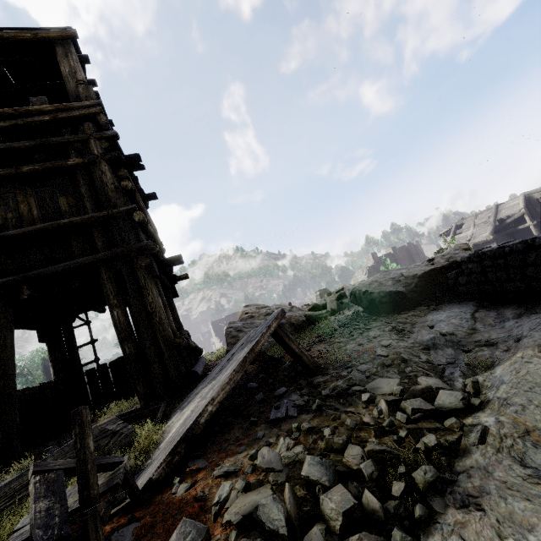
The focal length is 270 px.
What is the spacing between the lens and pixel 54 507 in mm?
1325

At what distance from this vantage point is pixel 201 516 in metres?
1.51

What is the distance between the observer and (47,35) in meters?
6.45

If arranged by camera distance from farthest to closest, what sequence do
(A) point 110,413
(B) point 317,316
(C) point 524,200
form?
(C) point 524,200 > (B) point 317,316 > (A) point 110,413

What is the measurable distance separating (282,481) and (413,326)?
3546 mm

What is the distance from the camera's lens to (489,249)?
151 inches

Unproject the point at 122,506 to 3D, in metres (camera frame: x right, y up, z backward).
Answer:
(-0.96, -1.52, -1.74)

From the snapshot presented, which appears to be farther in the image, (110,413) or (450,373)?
(110,413)

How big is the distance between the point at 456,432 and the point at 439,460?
516mm

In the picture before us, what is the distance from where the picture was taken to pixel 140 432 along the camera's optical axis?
2.77m

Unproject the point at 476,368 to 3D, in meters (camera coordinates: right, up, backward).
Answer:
(2.01, -0.96, -2.64)

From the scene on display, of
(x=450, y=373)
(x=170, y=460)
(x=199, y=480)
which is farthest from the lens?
(x=450, y=373)

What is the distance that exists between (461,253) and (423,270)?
1.57 m

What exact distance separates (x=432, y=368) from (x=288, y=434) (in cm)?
175

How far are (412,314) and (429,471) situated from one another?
3.96 metres

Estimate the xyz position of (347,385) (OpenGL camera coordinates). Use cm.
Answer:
(79, -118, -278)

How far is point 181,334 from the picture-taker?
6266 millimetres

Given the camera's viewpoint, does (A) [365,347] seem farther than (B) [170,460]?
Yes

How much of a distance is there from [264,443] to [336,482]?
705 millimetres

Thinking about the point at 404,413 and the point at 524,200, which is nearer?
the point at 404,413

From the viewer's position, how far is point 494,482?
51.1 inches

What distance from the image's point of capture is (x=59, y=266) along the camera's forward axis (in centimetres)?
500

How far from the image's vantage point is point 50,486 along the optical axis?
1.42 meters
